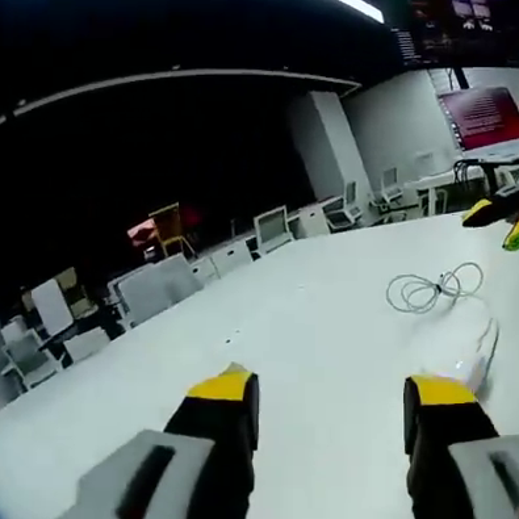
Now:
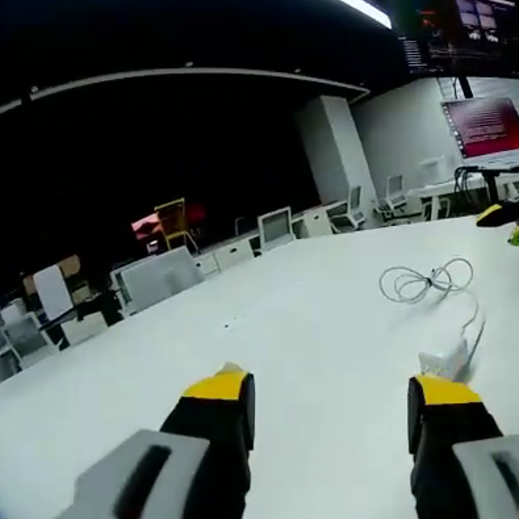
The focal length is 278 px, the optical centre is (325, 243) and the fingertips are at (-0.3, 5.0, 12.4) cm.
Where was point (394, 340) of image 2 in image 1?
[401, 352]
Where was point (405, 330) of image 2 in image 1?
[413, 341]
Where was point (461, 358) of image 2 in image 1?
[478, 375]
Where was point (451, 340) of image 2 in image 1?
[467, 358]
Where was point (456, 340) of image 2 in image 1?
[472, 356]
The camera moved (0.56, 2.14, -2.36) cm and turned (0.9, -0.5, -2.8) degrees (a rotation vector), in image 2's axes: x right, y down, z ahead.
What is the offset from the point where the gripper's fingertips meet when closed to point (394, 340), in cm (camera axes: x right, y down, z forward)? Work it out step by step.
Match in image 1: (401, 352)
Lens distortion: too large to triangulate
Depth by eye ≈ 32.2 cm
Right of the camera ≈ 8.6 cm
Down from the camera ≈ 12.0 cm
From the fingertips = (right, down, depth) − fingertips = (8.6, 12.0, 32.2) − (-0.3, 5.0, 12.4) = (8.9, 7.0, 19.8) cm
Between the fingers? no
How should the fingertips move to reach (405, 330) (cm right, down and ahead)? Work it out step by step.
Match in image 1: (413, 341)
Lens distortion: too large to triangulate
Depth by eye ≈ 33.5 cm
Right of the camera ≈ 10.3 cm
Down from the camera ≈ 11.1 cm
From the fingertips = (right, down, depth) − fingertips = (10.3, 11.1, 33.5) − (-0.3, 5.0, 12.4) = (10.6, 6.1, 21.1) cm
Between the fingers? no
